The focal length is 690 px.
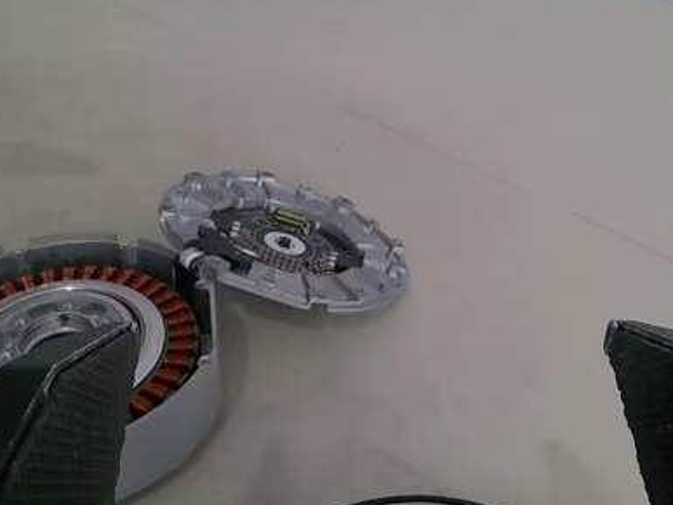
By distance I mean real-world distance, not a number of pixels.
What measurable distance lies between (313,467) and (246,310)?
0.237ft

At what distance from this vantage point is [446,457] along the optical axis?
7.44 inches

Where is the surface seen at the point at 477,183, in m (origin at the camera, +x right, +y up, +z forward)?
(0.064, 0.031, 0.318)

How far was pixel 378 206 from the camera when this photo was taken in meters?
0.30

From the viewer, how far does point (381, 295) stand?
238 millimetres

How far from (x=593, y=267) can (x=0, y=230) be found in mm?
238

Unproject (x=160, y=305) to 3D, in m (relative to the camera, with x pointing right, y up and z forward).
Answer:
(-0.053, -0.016, 0.205)

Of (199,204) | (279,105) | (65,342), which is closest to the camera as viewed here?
(65,342)

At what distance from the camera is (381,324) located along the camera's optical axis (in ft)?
0.77

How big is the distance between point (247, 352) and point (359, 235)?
0.07 m

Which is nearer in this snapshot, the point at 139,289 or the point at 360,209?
the point at 139,289

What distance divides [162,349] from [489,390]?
9.8 centimetres

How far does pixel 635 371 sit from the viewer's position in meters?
0.10

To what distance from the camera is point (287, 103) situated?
0.39 meters

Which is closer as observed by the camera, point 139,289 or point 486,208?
point 139,289

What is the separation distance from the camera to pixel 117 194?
30.8 centimetres

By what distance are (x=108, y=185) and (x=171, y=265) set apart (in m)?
0.11

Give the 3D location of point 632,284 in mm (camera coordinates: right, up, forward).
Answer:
(109, -12, 256)

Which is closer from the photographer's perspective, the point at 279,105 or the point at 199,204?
the point at 199,204

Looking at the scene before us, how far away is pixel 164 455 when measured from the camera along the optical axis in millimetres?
176

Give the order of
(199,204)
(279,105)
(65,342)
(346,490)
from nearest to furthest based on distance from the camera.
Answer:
(65,342) < (346,490) < (199,204) < (279,105)

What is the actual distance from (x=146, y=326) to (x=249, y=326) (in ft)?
0.15

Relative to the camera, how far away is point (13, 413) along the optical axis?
66 mm
